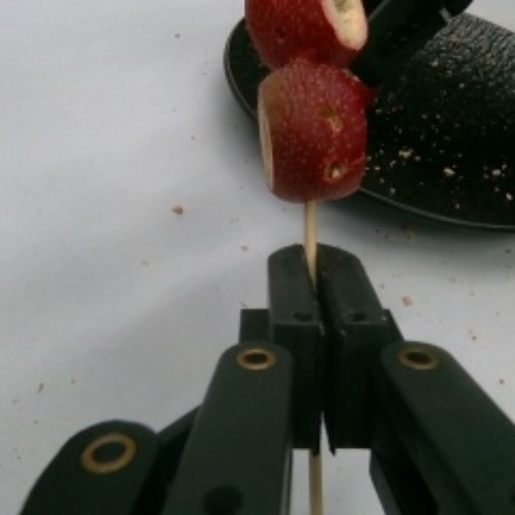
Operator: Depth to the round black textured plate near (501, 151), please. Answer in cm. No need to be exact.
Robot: Estimated at 23 centimetres.
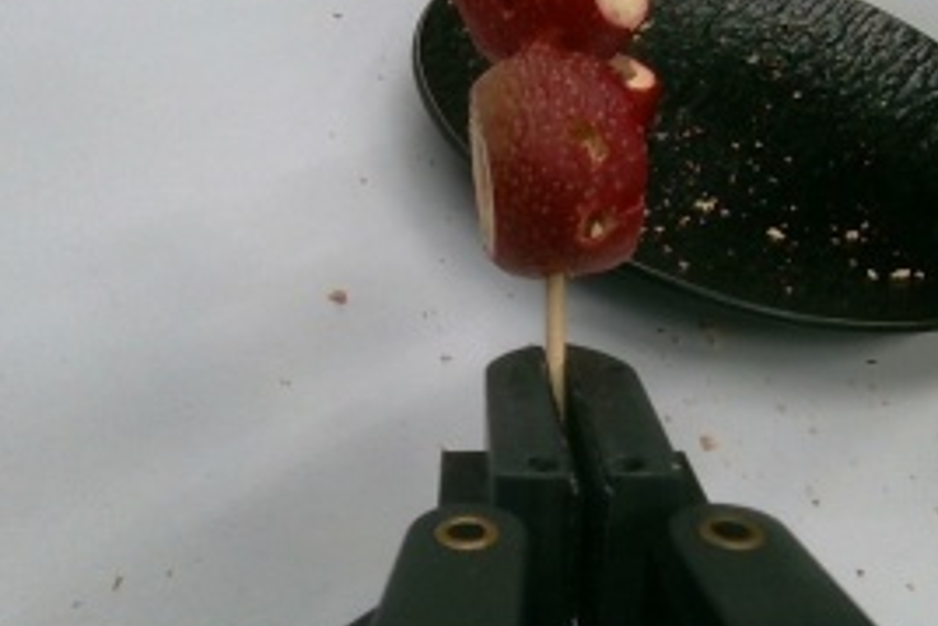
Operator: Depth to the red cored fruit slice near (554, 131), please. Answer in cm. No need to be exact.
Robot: Estimated at 9 centimetres.
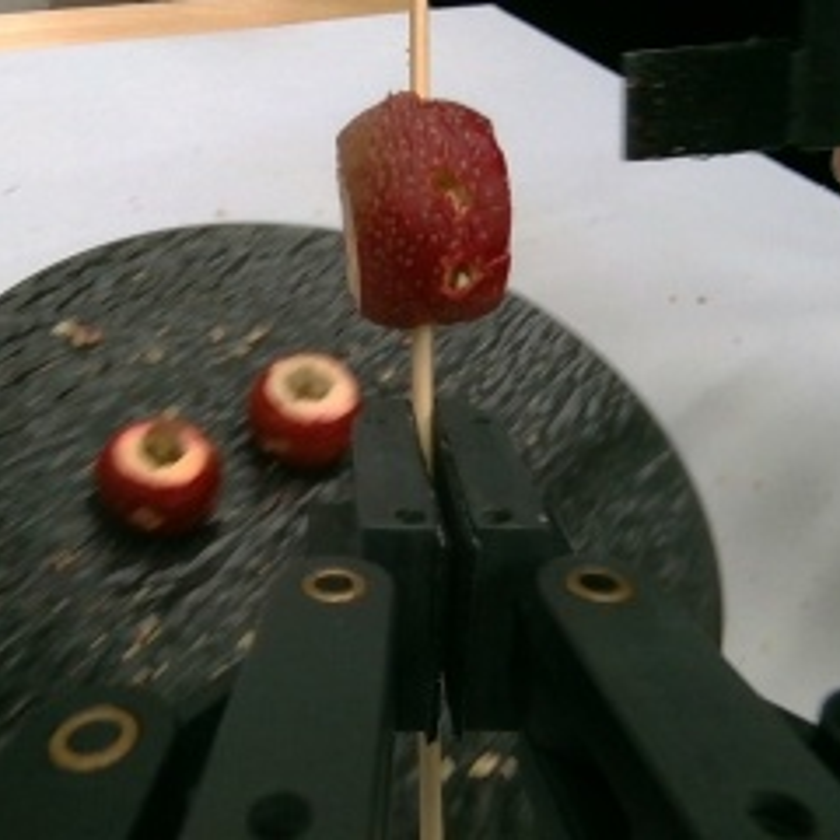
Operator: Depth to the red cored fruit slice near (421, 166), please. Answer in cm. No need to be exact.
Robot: Estimated at 8 centimetres.
